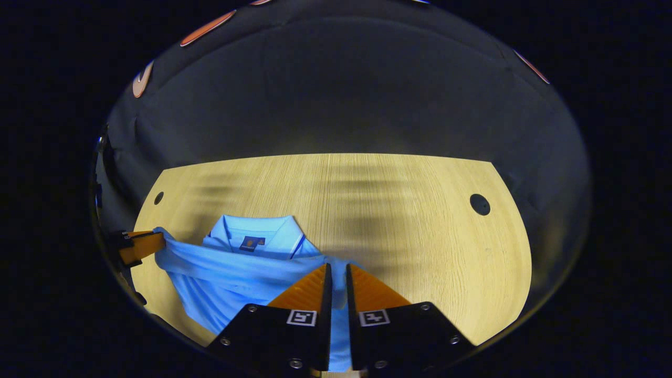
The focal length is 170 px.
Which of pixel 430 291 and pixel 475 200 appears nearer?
pixel 430 291

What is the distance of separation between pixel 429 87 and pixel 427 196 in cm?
21.5

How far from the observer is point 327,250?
225mm

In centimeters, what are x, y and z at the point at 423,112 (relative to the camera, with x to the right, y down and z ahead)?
(15.1, -16.0, 23.2)

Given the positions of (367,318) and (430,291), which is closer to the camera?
(367,318)

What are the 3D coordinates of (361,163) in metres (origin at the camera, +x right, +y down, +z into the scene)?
(0.050, -0.070, 0.339)

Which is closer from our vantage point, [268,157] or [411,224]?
[411,224]

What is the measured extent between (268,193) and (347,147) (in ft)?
0.634

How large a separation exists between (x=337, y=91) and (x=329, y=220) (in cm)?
23.1

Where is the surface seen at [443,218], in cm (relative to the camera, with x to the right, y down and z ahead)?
(17.9, 4.7, 23.9)

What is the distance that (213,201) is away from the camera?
29.7 cm

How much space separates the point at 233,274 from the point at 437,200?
35.8 centimetres

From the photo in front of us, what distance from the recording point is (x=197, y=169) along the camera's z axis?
38.2 centimetres

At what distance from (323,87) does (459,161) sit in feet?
1.154

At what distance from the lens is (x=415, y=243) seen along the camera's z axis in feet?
0.713

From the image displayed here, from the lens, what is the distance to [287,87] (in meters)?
0.210

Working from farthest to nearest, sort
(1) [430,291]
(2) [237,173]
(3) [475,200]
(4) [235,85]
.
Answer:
(2) [237,173] → (3) [475,200] → (4) [235,85] → (1) [430,291]

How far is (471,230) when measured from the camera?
0.702 feet

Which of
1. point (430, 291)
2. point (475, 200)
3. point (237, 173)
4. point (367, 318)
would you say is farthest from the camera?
point (237, 173)

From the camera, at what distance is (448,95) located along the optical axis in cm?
18.9

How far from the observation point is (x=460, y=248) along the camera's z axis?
0.650 ft

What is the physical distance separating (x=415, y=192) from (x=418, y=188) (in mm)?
13

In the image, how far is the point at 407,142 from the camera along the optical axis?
12.03 inches
